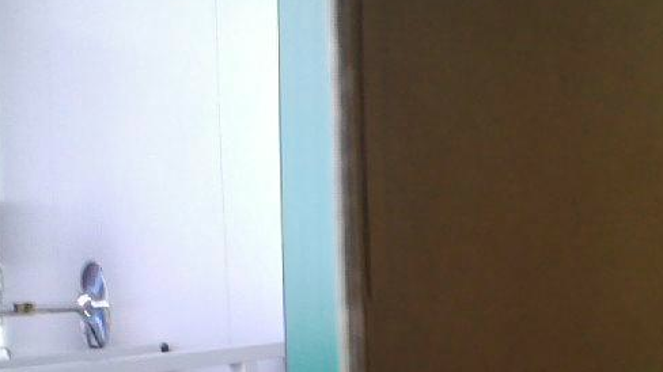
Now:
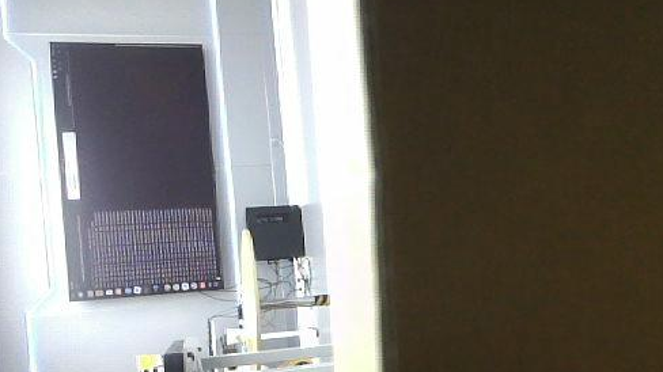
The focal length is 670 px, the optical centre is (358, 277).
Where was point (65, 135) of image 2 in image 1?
out of view
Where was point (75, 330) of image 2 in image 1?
out of view
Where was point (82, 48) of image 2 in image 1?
out of view
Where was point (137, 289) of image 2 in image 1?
out of view
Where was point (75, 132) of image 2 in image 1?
out of view
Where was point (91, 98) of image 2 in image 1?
out of view
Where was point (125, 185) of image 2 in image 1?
out of view
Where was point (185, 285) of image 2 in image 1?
out of view
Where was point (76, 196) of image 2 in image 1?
out of view
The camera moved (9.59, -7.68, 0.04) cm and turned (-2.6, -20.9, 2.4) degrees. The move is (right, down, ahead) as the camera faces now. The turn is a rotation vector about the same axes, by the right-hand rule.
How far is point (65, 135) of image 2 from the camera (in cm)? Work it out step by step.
In image 1: out of view, so can't triangulate
Estimated depth: about 398.8 cm
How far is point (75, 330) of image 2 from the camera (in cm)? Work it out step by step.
In image 1: out of view, so can't triangulate
Estimated depth: about 414.0 cm
